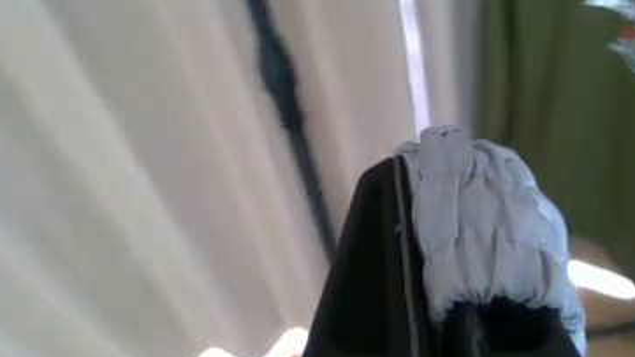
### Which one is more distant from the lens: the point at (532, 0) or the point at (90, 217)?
The point at (90, 217)

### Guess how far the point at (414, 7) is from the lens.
Approx. 65.6 cm

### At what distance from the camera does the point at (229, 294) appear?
Approx. 102.0 cm

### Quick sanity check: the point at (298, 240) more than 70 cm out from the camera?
Yep

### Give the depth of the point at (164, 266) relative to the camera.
Approx. 97.1 cm

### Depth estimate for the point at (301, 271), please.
Approx. 100.2 cm

